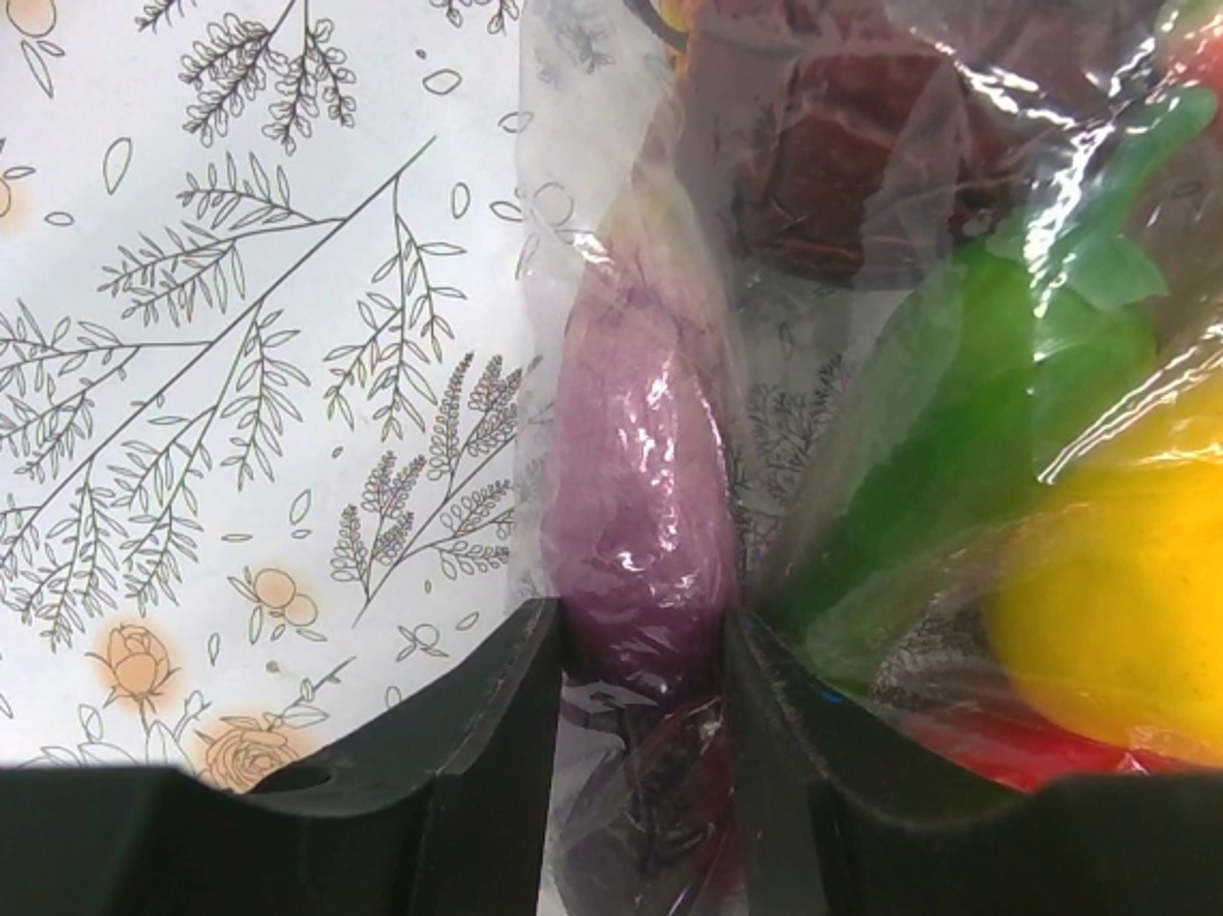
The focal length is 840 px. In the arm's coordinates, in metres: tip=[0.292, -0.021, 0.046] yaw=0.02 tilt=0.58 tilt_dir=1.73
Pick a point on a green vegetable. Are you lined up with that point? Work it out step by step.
Green vegetable: at (1024, 337)
Spot straight below the gripper: (640, 624)
Error right in the picture ≈ 0.051 m
Error up in the picture ≈ 0.052 m
Picture right, in the arm's axes = (cos(yaw), sin(yaw)) = (cos(0.02), sin(0.02)) = (1.000, 0.020)
Picture up, in the arm's axes = (-sin(yaw), cos(yaw)) = (-0.020, 1.000)
Move = error right * picture right + error up * picture up = 0.051 * (1.000, 0.020) + 0.052 * (-0.020, 1.000) = (0.050, 0.053) m
Target = tip + move = (0.292, -0.021) + (0.050, 0.053) = (0.342, 0.032) m
Length of the move = sqrt(0.050^2 + 0.053^2) = 0.073 m
Lined up (within 0.02 m)? 0.073 >= 0.02, so no
